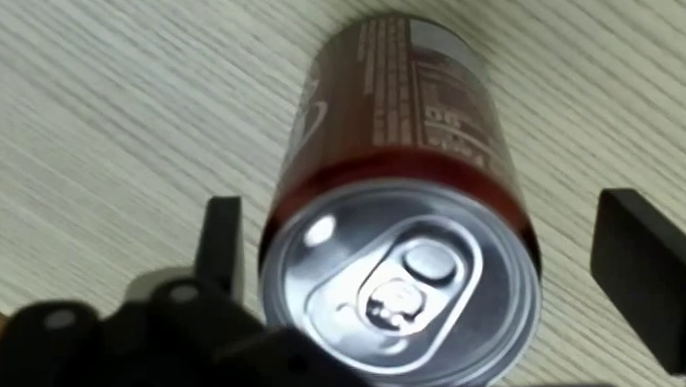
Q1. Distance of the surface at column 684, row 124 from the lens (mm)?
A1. Approximately 235 mm.

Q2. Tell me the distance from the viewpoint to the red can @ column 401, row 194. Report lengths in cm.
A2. Approximately 13.5 cm.

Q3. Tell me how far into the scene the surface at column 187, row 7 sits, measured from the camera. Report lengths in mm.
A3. Approximately 224 mm.

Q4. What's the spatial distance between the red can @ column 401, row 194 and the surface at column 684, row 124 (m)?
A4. Approximately 0.139 m.

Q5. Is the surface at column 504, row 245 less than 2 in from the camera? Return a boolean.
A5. False

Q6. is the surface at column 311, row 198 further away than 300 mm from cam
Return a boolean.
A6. False

